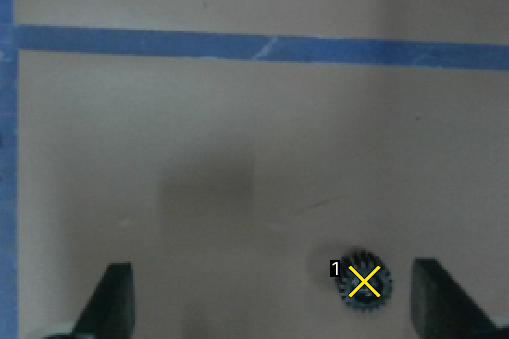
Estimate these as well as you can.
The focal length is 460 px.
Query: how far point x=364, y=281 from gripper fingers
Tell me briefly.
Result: The straight-line distance between the gripper tips and point x=364, y=281 is 5.2 cm.
